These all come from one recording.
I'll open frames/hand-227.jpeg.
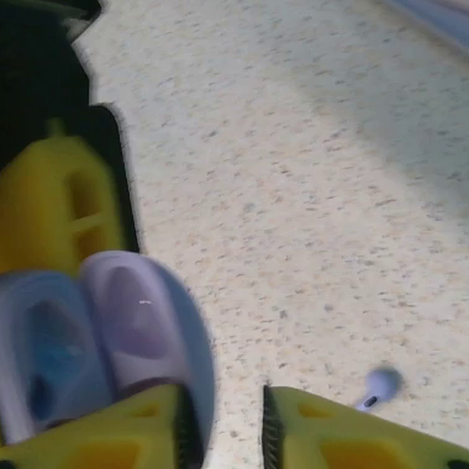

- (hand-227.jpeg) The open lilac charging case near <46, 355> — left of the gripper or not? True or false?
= true
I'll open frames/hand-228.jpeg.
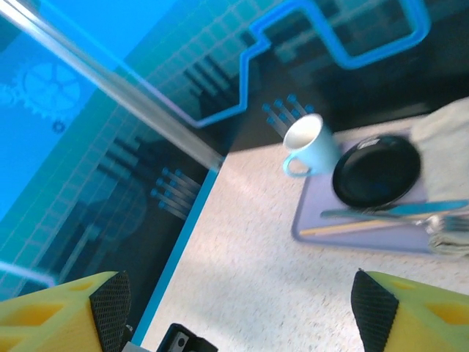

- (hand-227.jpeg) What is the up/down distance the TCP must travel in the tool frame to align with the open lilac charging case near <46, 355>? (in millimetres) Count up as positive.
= 16
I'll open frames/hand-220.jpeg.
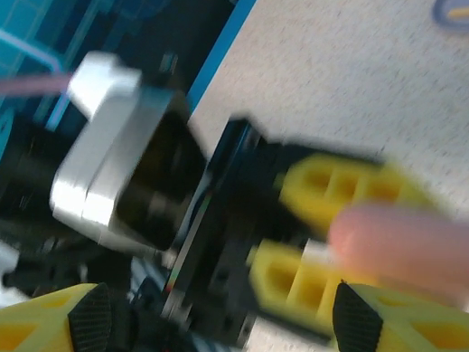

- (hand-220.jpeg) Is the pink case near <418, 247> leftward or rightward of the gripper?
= right
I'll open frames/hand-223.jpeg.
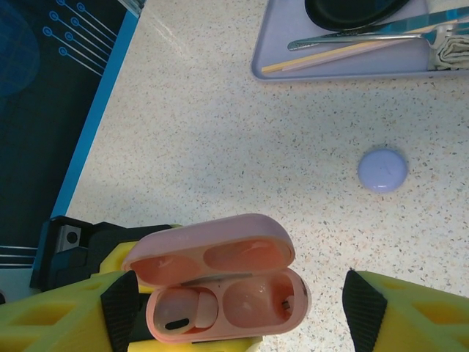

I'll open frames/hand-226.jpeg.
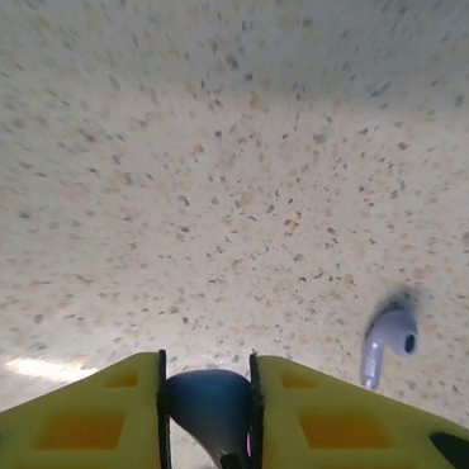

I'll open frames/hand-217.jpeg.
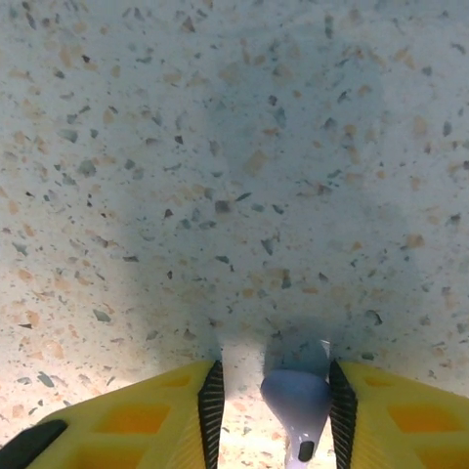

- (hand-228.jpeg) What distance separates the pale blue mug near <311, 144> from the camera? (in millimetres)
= 510
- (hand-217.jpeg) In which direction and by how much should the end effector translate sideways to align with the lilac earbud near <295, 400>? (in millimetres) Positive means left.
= -4
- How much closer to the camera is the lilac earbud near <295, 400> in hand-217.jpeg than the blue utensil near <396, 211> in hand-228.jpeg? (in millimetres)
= 347
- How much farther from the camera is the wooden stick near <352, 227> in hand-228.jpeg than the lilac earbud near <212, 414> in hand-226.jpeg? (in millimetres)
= 390
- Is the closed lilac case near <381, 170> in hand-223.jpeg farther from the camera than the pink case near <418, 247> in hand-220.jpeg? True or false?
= true
